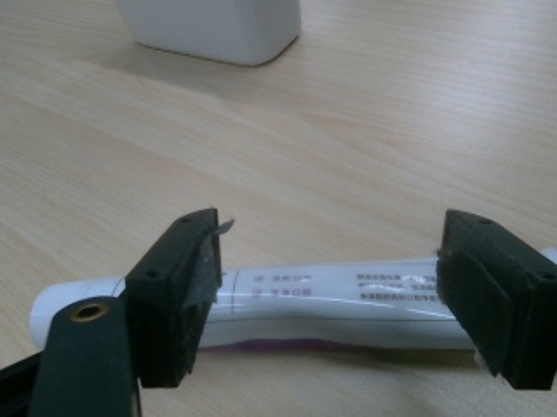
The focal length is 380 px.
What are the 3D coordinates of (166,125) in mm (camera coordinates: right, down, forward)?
(-73, -54, 250)

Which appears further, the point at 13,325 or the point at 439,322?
the point at 13,325

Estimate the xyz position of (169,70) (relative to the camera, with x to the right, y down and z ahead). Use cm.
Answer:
(-8.3, -10.6, 29.4)

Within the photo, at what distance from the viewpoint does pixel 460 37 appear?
265mm

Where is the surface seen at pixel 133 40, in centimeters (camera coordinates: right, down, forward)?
(-12.7, -14.7, 33.5)

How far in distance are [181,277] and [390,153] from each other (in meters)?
0.16

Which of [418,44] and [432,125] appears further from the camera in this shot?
[418,44]

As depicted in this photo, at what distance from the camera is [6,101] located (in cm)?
30.1

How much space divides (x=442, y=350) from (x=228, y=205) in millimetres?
119

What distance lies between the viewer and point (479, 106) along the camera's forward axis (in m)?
0.22

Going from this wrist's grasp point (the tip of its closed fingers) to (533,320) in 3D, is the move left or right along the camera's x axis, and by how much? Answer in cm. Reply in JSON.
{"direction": "right", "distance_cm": 3.1}

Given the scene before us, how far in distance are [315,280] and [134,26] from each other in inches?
11.01

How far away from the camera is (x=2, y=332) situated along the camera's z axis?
17.3cm

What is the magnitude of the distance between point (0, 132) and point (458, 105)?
30.9 centimetres

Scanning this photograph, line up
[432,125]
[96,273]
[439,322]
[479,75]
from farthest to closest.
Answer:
[479,75] > [432,125] > [96,273] > [439,322]

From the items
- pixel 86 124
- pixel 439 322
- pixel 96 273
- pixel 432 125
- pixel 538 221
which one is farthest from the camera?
pixel 86 124

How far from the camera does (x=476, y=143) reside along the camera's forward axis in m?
0.20

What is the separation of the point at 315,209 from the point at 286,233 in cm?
2.0

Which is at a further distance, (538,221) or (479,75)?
(479,75)

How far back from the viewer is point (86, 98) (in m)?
0.29

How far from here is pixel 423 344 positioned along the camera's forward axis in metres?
0.13

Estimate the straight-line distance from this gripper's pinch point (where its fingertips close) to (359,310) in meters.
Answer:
0.04

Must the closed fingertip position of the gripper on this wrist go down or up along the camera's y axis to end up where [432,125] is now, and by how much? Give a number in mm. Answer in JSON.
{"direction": "up", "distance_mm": 54}

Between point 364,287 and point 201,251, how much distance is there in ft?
0.23

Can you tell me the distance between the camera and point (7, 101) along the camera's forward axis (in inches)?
11.83

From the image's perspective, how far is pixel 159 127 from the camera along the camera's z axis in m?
0.25

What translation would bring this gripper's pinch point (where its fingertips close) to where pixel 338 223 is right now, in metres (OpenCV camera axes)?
(0.015, 0.001, 0.070)
